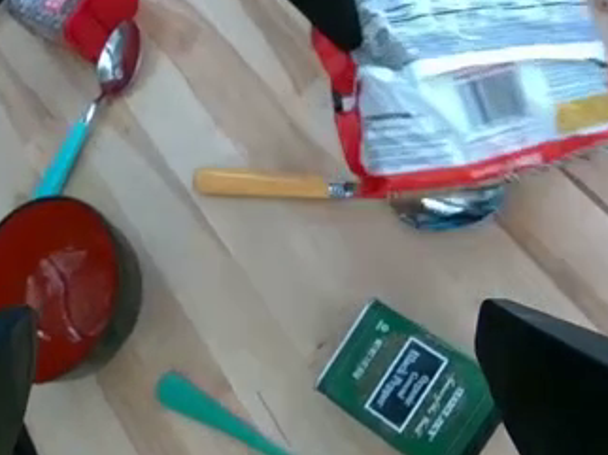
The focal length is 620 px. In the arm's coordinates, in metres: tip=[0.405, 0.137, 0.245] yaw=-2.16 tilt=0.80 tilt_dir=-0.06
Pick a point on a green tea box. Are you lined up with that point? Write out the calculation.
Green tea box: at (403, 384)
Where the gripper would land if lowered straight down: (444, 391)
Offset right in the image ≈ -0.019 m
Offset up in the image ≈ 0.004 m
Image right, in the arm's axes = (cos(yaw), sin(yaw)) = (cos(-2.16), sin(-2.16)) = (-0.556, -0.831)
Image up, in the arm's axes = (-sin(yaw), cos(yaw)) = (0.831, -0.556)
Move = offset right × image right + offset up × image up = -0.019 × (-0.556, -0.831) + 0.004 × (0.831, -0.556) = (0.014, 0.014) m
Target = tip + move = (0.405, 0.137) + (0.014, 0.014) = (0.419, 0.151) m
Length of the move = √(0.014² + 0.014²) = 0.01980 m
Lined up (within 0.02 m)? 0.01980 < 0.02, so yes
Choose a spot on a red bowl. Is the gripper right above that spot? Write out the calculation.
Red bowl: at (55, 265)
Where the gripper would land if lowered straight down: (444, 391)
Offset right in the image ≈ -0.228 m
Offset up in the image ≈ 0.084 m
Image right, in the arm's axes = (cos(yaw), sin(yaw)) = (cos(-2.16), sin(-2.16)) = (-0.556, -0.831)
Image up, in the arm's axes = (-sin(yaw), cos(yaw)) = (0.831, -0.556)
Move = offset right × image right + offset up × image up = -0.228 × (-0.556, -0.831) + 0.084 × (0.831, -0.556) = (0.197, 0.143) m
Target = tip + move = (0.405, 0.137) + (0.197, 0.143) = (0.602, 0.280) m
Length of the move = √(0.197² + 0.143²) = 0.243 m
Lined up (within 0.02 m)? 0.243 ≥ 0.02, so no
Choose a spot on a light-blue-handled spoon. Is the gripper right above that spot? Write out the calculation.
Light-blue-handled spoon: at (118, 59)
Where the gripper would land if lowered straight down: (444, 391)
Offset right in the image ≈ -0.206 m
Offset up in the image ≈ 0.245 m
Image right, in the arm's axes = (cos(yaw), sin(yaw)) = (cos(-2.16), sin(-2.16)) = (-0.556, -0.831)
Image up, in the arm's axes = (-sin(yaw), cos(yaw)) = (0.831, -0.556)
Move = offset right × image right + offset up × image up = -0.206 × (-0.556, -0.831) + 0.245 × (0.831, -0.556) = (0.318, 0.035) m
Target = tip + move = (0.405, 0.137) + (0.318, 0.035) = (0.723, 0.172) m
Length of the move = √(0.318² + 0.035²) = 0.320 m
Lined up (within 0.02 m)? 0.320 ≥ 0.02, so no
